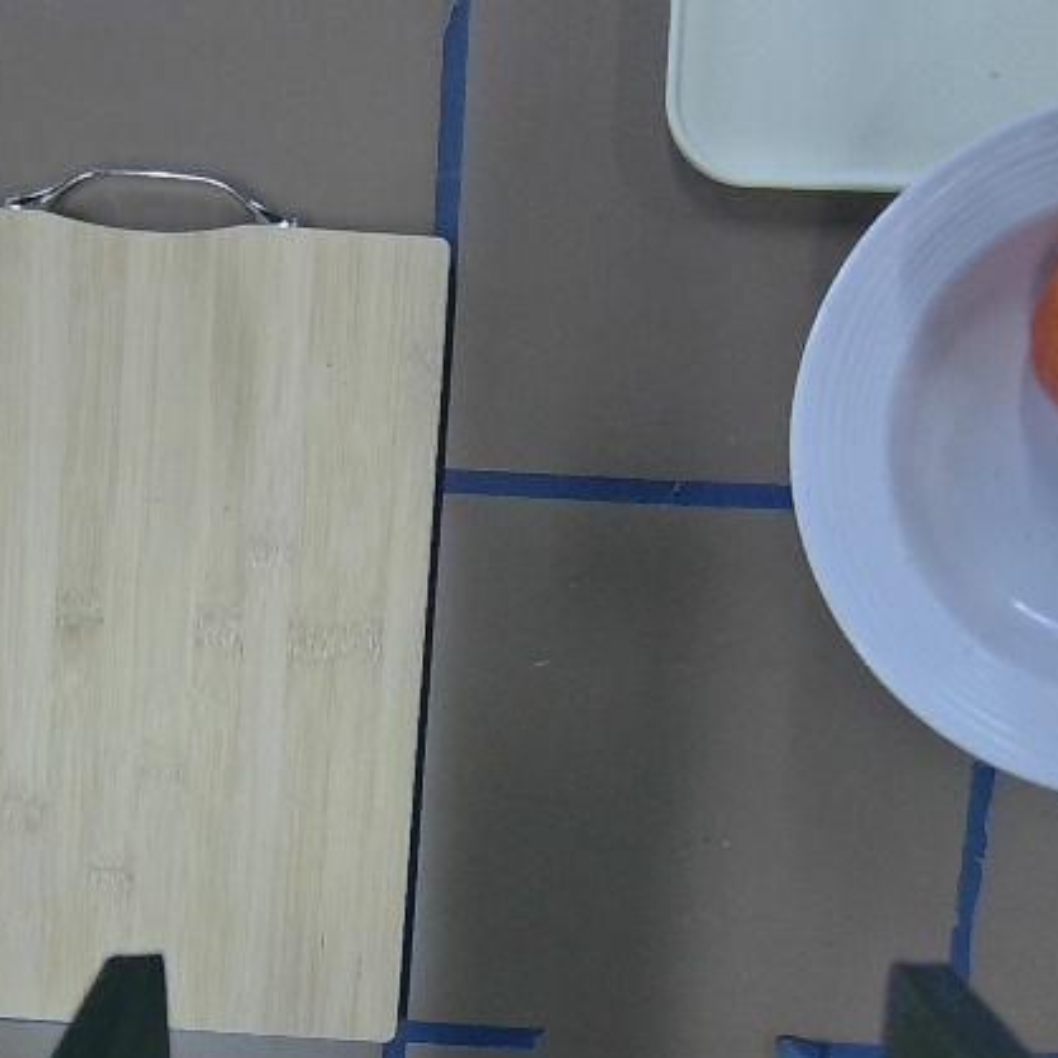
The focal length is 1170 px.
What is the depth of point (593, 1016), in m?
0.51
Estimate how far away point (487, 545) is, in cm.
48.3
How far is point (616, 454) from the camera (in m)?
0.48
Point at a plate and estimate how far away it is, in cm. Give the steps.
Pixel: (1003, 555)
Opposite edges: (993, 135), (993, 763)
Size in pixels = 763 - 135 = 628 px
Physical size ~ 22.2 cm
Depth = focal length * physical size / size in pixels = 1170 * 22.2 / 628 = 41.4 cm
